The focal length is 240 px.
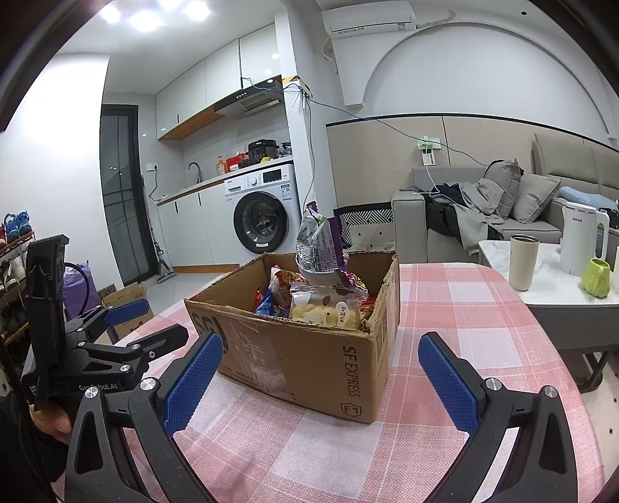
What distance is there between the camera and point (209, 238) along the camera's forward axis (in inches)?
85.15

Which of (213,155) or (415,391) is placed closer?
(415,391)

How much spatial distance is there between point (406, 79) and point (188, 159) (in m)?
2.688

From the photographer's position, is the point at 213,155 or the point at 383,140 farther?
the point at 213,155

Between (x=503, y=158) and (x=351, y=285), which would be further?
(x=503, y=158)

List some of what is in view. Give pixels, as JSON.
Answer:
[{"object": "white kettle", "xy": [582, 240]}]

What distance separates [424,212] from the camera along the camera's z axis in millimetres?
1203

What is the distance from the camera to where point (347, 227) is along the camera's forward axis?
2.160 metres

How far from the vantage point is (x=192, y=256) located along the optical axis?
2.369 metres

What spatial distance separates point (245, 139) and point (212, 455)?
266.5 centimetres

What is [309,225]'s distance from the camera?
8.26 inches

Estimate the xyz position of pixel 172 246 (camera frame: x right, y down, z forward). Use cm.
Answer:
(-176.6, -26.4, 245.2)

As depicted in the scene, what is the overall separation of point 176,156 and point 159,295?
1825 millimetres

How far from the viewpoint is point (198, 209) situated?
2091 mm

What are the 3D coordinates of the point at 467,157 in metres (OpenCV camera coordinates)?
(1.246, -0.940, 1.563)

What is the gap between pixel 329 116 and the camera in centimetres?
190.7

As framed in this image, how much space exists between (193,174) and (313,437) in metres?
3.180

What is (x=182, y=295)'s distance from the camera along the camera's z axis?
74.24 inches
